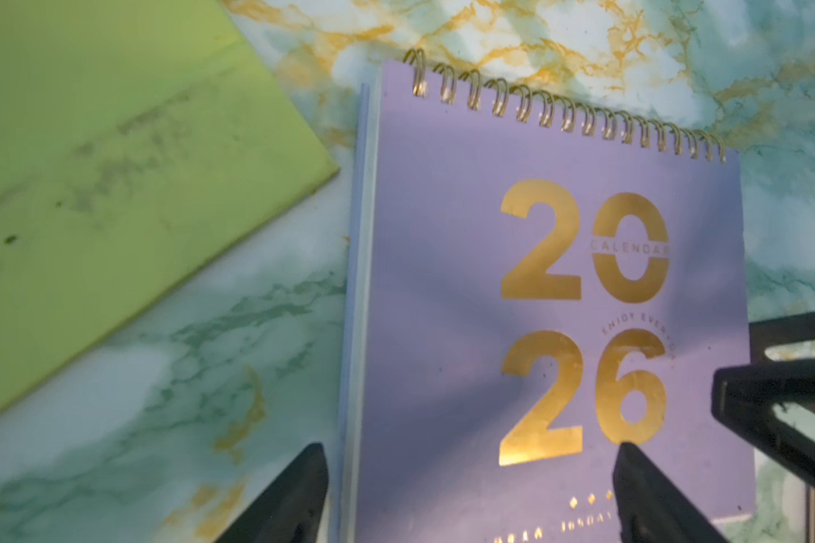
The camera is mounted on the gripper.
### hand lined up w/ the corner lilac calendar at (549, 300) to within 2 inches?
yep

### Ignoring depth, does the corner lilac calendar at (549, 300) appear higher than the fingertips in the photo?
yep

